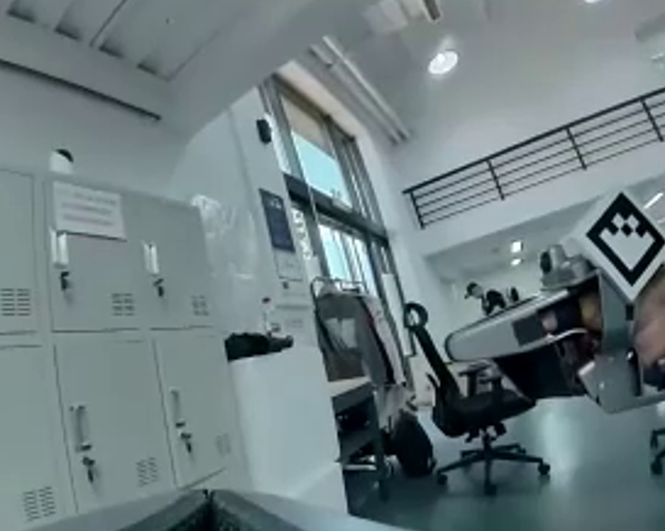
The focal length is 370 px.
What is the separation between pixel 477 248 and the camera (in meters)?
7.333

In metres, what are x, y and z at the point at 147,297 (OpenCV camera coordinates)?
(-0.530, 0.085, 0.976)

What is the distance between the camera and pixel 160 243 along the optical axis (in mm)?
1092

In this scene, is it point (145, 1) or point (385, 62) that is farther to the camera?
point (385, 62)

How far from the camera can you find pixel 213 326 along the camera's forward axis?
119.2cm

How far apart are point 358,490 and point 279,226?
199.5 centimetres

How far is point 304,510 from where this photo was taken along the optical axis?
0.089 meters

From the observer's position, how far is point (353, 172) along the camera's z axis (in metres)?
6.423

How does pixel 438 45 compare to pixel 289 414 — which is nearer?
pixel 289 414

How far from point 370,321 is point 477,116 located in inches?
224.51

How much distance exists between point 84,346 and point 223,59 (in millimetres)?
1716

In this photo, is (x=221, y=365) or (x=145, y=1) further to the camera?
(x=145, y=1)

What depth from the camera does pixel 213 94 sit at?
194.7 cm

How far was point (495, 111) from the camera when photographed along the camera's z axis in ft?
22.550

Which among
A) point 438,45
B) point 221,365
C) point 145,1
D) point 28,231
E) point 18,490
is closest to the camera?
point 18,490

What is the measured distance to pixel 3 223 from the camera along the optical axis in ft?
2.113

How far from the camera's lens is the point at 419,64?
7.025 m

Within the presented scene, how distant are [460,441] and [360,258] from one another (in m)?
2.768

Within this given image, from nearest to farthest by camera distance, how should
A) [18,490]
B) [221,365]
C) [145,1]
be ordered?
[18,490] < [221,365] < [145,1]

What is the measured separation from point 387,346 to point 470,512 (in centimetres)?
138.4

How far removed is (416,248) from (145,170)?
5.968m

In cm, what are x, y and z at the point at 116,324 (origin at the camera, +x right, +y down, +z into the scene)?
(-56.4, 14.9, 84.8)

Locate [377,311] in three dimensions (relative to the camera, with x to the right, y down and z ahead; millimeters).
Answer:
(378, 377, 3132)
